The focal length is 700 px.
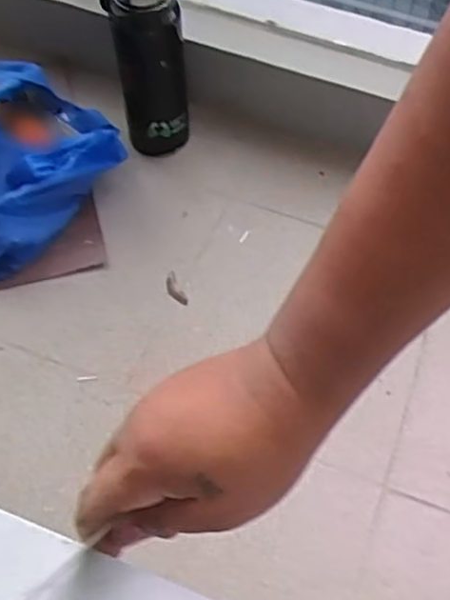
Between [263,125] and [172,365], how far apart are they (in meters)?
0.384

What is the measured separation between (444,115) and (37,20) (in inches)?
38.03

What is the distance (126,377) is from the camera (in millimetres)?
823

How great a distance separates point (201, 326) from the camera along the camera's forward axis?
2.810 ft

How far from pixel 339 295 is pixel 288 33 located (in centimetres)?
75.8

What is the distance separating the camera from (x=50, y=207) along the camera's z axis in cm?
90.2

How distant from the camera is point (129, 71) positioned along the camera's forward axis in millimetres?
893

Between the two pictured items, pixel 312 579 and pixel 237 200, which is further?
pixel 237 200

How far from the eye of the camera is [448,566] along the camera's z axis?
2.331 ft

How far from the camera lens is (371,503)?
74.6 centimetres

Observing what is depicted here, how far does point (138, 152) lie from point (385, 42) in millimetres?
393

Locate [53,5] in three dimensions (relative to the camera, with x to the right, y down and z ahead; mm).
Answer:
(-253, -436, 1040)

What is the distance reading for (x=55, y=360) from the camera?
83.0cm

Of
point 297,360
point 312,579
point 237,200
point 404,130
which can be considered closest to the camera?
point 404,130

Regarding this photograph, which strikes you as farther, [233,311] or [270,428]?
[233,311]

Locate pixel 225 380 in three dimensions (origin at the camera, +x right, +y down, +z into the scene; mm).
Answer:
(1, 37, 338)

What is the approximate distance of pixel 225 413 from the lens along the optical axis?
326mm

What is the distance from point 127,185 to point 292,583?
0.543 m

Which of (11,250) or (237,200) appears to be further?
(237,200)

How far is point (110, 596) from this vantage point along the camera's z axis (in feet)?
1.094

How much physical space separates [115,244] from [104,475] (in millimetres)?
609

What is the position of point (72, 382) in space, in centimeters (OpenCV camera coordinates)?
(-16.6, 8.9, 81.8)

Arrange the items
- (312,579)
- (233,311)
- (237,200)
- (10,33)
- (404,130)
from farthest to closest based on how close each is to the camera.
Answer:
(10,33) > (237,200) > (233,311) > (312,579) > (404,130)
